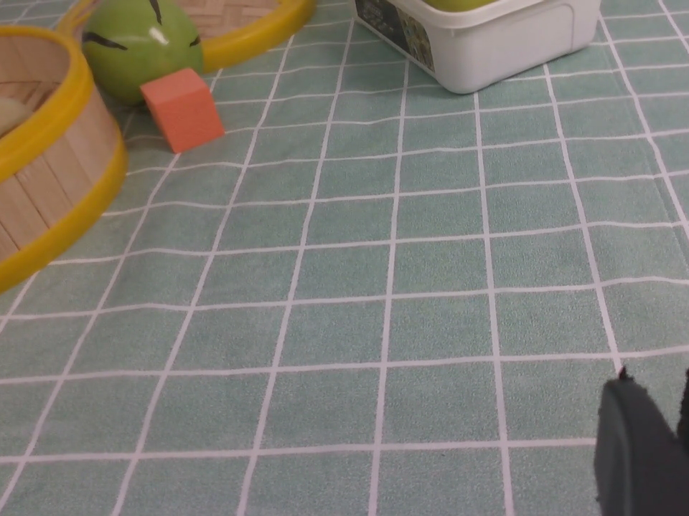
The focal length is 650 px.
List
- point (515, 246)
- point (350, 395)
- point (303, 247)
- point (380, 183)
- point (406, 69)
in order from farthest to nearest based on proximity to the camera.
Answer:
point (406, 69) → point (380, 183) → point (303, 247) → point (515, 246) → point (350, 395)

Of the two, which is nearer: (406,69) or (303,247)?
(303,247)

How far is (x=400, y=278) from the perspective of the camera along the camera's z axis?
0.32 metres

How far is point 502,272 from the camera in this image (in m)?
0.31

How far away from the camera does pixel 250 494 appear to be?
247mm

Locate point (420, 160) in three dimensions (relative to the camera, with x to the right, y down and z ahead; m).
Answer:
(0.045, -0.058, 0.387)

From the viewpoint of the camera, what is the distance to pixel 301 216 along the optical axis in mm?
369

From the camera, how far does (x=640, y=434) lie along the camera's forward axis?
0.287ft

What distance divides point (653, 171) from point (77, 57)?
0.35 meters

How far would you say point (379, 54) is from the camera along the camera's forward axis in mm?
499

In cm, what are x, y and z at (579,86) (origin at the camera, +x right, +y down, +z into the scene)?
(15.4, -11.3, 41.8)

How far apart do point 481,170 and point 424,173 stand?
33 mm

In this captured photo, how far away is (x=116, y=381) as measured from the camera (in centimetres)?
30.1

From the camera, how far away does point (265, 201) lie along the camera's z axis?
385 millimetres

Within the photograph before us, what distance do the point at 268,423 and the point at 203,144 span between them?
23.6 cm

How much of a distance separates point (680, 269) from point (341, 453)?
0.17m

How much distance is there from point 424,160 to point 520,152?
57 mm

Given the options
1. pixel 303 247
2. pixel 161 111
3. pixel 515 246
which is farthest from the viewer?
pixel 161 111

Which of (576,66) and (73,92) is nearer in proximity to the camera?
(73,92)

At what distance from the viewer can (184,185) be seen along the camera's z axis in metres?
0.41

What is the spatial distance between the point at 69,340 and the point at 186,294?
0.188 feet

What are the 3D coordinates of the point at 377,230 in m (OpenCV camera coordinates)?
(0.018, -0.015, 0.347)

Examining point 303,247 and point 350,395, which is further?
point 303,247
